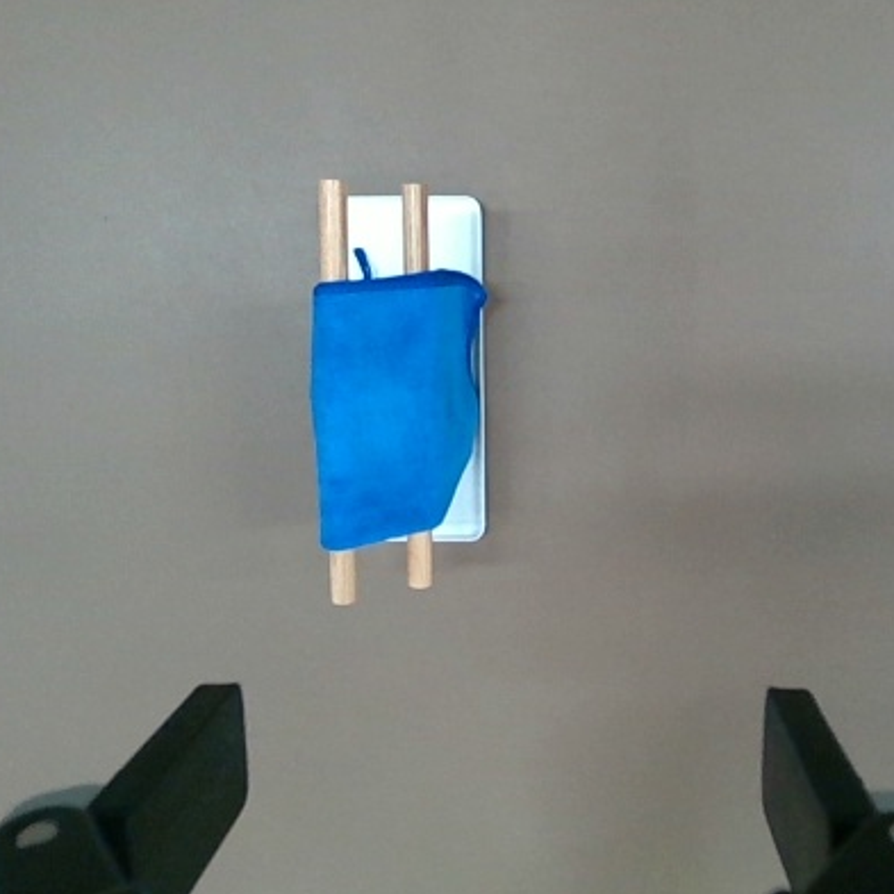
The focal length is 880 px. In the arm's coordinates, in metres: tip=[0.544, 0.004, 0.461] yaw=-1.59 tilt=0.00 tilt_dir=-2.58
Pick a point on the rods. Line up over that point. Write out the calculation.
Rods: at (337, 576)
Going straight down, the gripper lands at: (546, 437)
Gap right in the image ≈ -0.122 m
Gap up in the image ≈ -0.065 m
Image right, in the arm's axes = (cos(yaw), sin(yaw)) = (cos(-1.59), sin(-1.59)) = (-0.019, -1.000)
Image up, in the arm's axes = (-sin(yaw), cos(yaw)) = (1.000, -0.019)
Move = gap right × image right + gap up × image up = -0.122 × (-0.019, -1.000) + (-0.065) × (1.000, -0.019) = (-0.063, 0.123) m
Target = tip + move = (0.544, 0.004) + (-0.063, 0.123) = (0.481, 0.127) m
Length of the move = √((-0.063)² + 0.123²) = 0.138 m
Lined up to begin with (within 0.02 m)? 0.138 ≥ 0.02, so no
